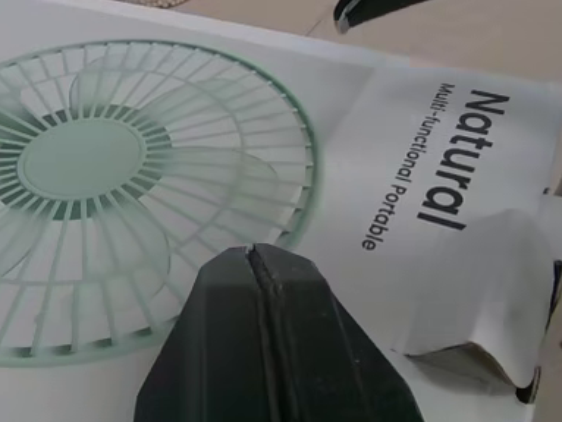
By my estimate, the spot at pixel (200, 9) is 14.9 inches from the camera.
The camera sees the spot at pixel (502, 182) at a depth of 5.1 inches.
Of the spot at pixel (60, 163) and the spot at pixel (435, 317), nearest the camera position is the spot at pixel (435, 317).
Measured from the camera, the spot at pixel (163, 334) is 4.0 inches away.
A string stretched from the spot at pixel (163, 334) to the spot at pixel (200, 9) would measure 12.5 inches.
The Euclidean distance from the spot at pixel (502, 182) to the spot at pixel (435, 317) measures 1.7 inches.
